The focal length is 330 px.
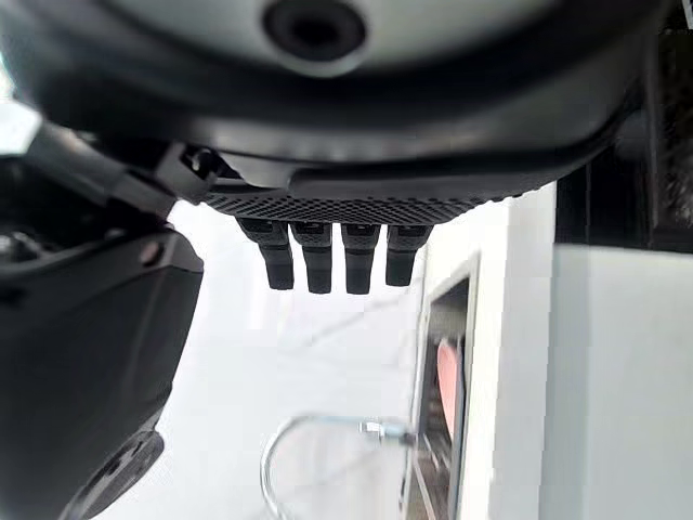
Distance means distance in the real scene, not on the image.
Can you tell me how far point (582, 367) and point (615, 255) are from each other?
0.10 metres

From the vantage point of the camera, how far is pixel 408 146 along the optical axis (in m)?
0.05

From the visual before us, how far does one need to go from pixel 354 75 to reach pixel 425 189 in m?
0.03

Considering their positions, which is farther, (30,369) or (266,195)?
(266,195)

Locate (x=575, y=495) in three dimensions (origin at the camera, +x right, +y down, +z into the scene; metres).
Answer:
(0.185, 0.179, 0.261)

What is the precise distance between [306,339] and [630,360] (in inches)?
23.93

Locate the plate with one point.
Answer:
(446, 374)

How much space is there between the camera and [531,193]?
292 mm

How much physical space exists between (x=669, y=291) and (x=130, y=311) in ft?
1.32

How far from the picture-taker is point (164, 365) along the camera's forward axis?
0.246 feet

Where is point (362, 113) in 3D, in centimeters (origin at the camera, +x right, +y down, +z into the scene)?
(0.3, -2.4, 4.9)

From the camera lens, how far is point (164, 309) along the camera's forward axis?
70 mm

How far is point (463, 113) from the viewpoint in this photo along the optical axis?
4.9 cm

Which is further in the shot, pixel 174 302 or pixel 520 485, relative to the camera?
pixel 520 485

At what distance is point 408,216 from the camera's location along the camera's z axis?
89 millimetres

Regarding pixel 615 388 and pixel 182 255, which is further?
pixel 615 388

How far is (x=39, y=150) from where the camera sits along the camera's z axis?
51mm

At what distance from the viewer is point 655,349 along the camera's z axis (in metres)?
0.28
